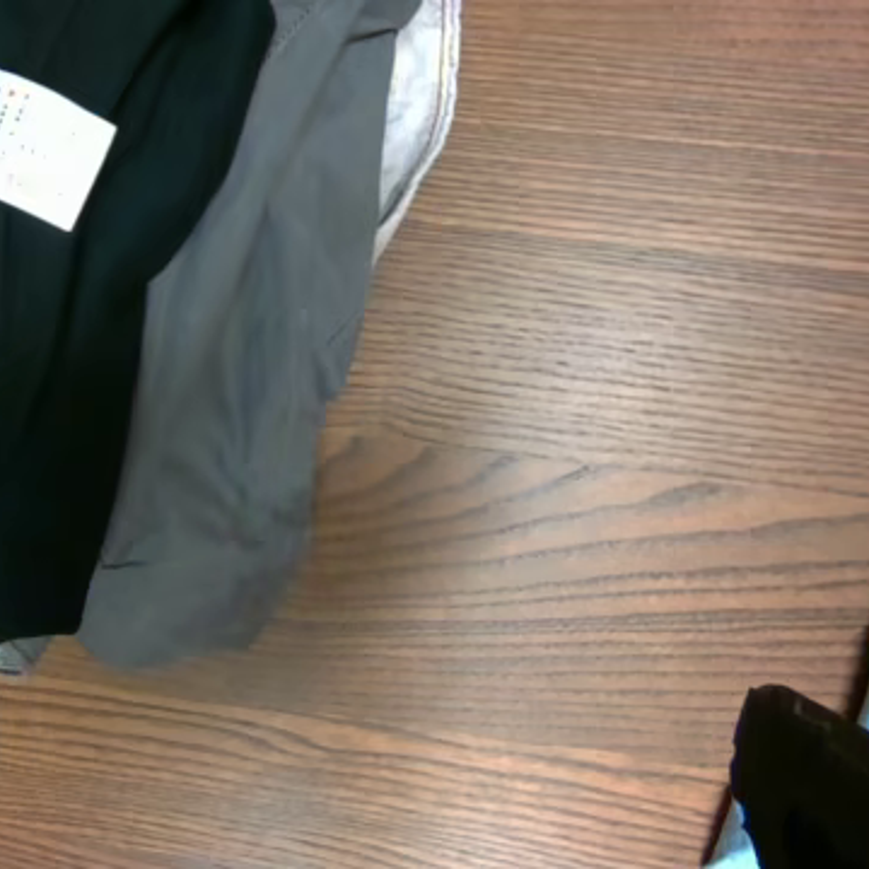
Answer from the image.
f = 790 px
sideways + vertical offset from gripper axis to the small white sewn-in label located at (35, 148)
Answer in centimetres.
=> left 7.3 centimetres / up 5.3 centimetres
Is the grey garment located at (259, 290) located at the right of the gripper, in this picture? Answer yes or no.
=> no
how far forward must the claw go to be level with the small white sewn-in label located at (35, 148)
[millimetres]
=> 113 millimetres
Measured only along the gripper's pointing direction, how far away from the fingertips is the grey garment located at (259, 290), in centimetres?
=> 16.1 centimetres
